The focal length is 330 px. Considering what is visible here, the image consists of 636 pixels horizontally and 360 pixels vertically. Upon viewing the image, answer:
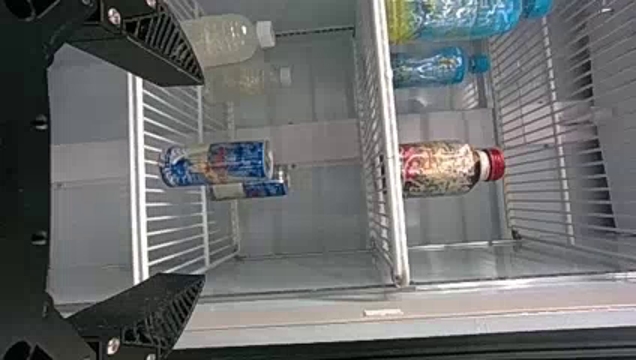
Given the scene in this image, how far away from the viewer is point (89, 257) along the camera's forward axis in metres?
0.72

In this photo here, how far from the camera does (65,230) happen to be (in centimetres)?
73.2

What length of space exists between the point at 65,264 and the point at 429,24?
869mm

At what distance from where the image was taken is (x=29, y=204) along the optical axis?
0.07 meters

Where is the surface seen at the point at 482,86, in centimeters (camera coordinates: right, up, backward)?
(34.2, 19.9, -69.7)

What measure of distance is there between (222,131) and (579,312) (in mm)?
635

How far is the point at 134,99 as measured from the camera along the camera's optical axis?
0.37m

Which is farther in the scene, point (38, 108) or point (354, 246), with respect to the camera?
point (354, 246)

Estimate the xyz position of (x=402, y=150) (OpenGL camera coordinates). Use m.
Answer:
(0.092, 0.032, -0.378)

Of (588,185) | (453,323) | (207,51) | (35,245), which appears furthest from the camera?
(588,185)

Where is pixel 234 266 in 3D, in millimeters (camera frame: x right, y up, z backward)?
(-160, -159, -589)

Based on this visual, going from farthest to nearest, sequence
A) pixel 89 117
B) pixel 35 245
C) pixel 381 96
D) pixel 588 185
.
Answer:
pixel 89 117, pixel 588 185, pixel 381 96, pixel 35 245

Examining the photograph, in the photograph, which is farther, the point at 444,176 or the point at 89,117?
the point at 89,117

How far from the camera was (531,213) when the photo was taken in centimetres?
62.8

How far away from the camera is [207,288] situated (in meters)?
0.43

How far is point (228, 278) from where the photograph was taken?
485mm

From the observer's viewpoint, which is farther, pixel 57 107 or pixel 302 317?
pixel 57 107

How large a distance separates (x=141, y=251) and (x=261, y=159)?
0.17 metres

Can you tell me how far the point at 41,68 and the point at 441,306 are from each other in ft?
1.10

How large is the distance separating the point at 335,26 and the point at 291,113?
0.661ft

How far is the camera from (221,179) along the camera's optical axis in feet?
1.34

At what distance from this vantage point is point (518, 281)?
360 millimetres

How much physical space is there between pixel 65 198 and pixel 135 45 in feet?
2.64
